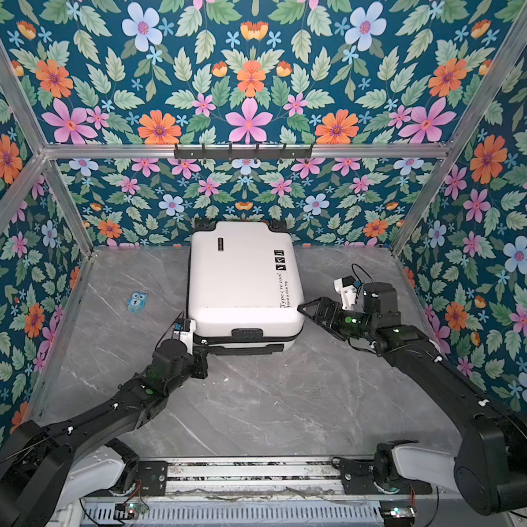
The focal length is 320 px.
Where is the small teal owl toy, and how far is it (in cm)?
(137, 301), 105.0 cm
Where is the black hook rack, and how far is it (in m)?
(203, 153), 0.929 m
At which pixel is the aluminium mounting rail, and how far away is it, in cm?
(185, 477), 76.5 cm
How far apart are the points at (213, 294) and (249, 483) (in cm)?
45.0
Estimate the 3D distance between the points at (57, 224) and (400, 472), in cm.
114.6
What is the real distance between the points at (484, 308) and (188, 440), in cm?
85.1
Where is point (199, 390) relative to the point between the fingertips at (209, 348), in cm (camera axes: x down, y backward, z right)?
11.9, -2.4, -2.8
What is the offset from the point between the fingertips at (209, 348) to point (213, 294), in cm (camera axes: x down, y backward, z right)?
-14.5, 2.7, 1.3
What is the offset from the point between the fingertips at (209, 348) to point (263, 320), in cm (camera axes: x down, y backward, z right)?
-8.1, 4.8, 14.1
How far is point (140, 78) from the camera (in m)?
0.801
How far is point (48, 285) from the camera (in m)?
1.021
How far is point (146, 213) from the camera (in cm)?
113.6
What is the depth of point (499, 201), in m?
0.801
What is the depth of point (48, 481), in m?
0.411
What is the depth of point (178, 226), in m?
1.182
